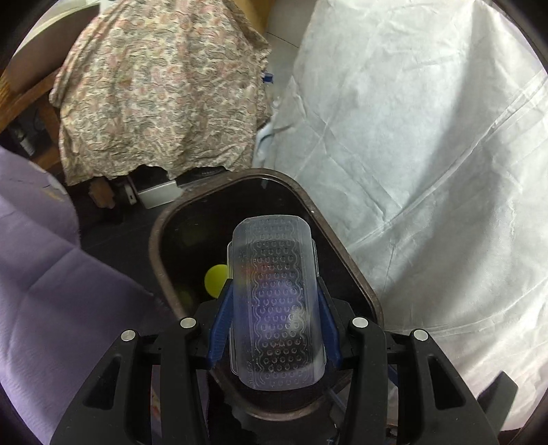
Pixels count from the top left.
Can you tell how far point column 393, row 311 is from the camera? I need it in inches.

Approx. 11 in

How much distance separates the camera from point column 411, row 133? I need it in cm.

Approx. 18 cm

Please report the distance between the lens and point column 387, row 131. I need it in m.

Approx. 0.20 m

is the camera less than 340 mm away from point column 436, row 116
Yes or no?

Yes

